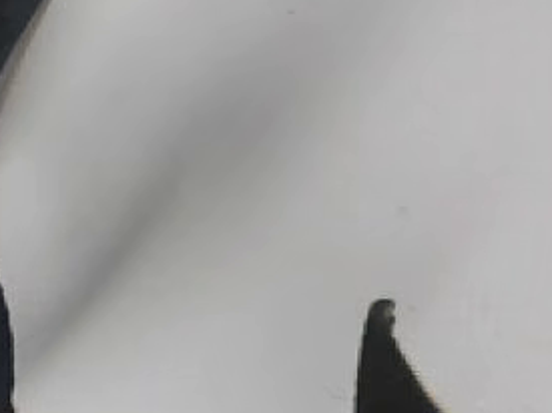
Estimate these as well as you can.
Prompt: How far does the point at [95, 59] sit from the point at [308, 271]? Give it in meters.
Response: About 0.113 m.

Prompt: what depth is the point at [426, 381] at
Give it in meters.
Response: About 0.374 m.

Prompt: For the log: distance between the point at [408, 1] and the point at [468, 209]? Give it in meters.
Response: About 0.085 m.

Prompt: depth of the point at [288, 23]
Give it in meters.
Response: About 0.387 m.

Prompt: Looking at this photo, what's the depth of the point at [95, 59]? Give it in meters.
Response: About 0.370 m.

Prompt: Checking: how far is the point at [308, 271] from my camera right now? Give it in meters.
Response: About 0.373 m.

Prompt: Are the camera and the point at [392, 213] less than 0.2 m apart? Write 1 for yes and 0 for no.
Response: 0

